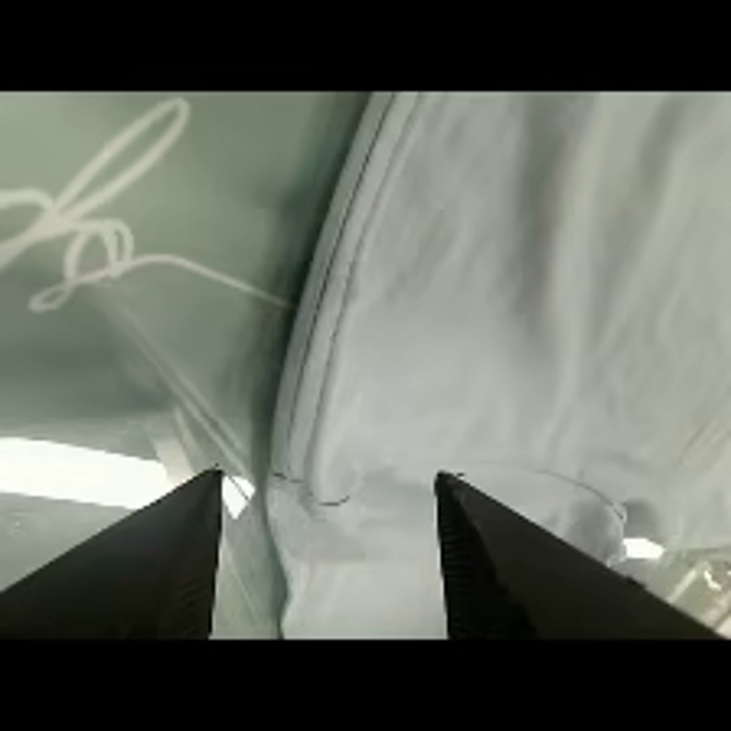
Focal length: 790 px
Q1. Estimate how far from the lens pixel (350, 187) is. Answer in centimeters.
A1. 17.4 cm or so.

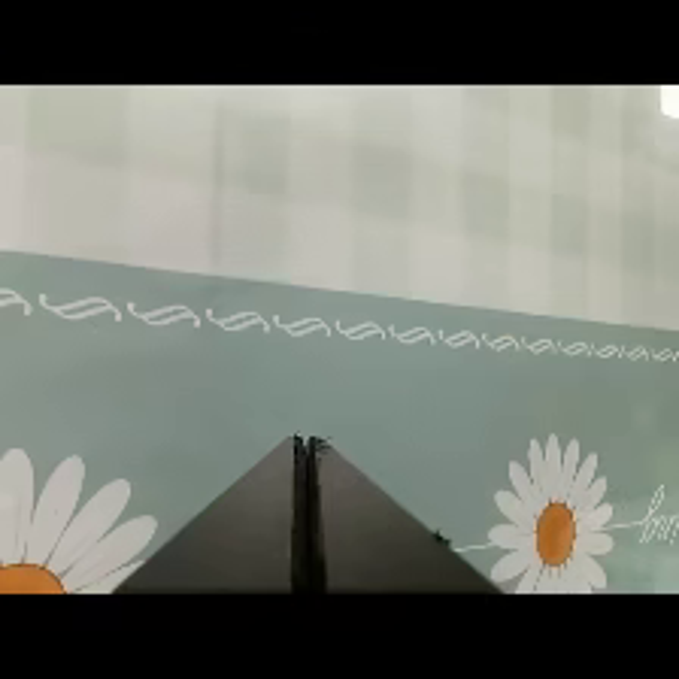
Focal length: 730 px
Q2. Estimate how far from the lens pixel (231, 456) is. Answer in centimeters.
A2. 31.2 cm or so.

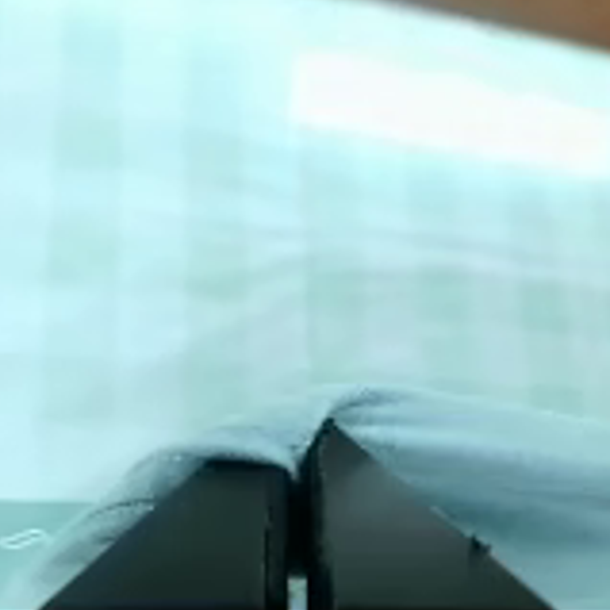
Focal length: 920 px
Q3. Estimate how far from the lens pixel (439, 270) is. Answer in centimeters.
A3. 61.4 cm or so.

